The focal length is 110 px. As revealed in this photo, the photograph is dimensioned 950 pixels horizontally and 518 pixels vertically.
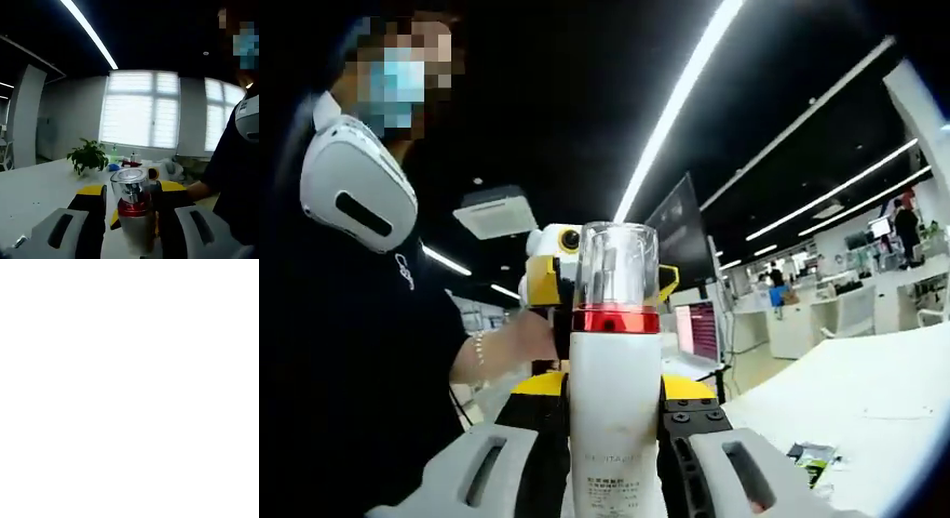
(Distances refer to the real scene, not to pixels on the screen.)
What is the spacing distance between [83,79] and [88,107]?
87.9cm

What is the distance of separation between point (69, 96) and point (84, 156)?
8.486 feet

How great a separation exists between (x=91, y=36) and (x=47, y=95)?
2808mm

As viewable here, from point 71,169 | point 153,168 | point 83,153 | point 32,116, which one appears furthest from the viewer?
point 32,116

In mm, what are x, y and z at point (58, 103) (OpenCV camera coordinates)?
(-2118, -779, 2874)

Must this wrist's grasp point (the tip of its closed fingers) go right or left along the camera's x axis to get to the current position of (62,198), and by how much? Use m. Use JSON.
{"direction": "left", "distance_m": 0.422}

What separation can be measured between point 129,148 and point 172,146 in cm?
92.2

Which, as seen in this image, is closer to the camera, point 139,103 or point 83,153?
point 83,153

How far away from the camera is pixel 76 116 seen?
2720mm

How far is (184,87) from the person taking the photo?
2.29 m

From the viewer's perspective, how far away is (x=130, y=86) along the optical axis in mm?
2560

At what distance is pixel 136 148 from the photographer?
2.39 meters

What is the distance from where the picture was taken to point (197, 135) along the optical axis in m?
2.18

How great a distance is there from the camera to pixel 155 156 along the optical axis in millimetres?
2312

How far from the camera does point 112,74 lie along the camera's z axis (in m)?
2.68

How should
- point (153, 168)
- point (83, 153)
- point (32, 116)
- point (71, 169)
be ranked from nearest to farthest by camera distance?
point (153, 168) → point (83, 153) → point (71, 169) → point (32, 116)

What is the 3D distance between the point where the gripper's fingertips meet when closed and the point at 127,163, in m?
1.35

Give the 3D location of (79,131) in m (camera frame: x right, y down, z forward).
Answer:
(-1.264, 0.048, 2.670)

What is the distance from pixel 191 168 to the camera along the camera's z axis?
6.386 feet

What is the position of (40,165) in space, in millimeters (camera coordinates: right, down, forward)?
(-970, 393, 923)

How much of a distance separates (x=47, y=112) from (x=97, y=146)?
3.02 metres

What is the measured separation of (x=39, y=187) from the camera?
55.1cm

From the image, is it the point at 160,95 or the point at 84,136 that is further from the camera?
the point at 84,136

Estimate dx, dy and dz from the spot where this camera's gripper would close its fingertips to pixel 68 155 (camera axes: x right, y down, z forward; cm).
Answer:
(-56.0, 19.0, 79.8)

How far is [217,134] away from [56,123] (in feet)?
13.94

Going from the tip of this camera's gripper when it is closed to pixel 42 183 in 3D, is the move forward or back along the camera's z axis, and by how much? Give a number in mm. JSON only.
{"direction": "forward", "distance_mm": 487}

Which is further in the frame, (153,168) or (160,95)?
(160,95)
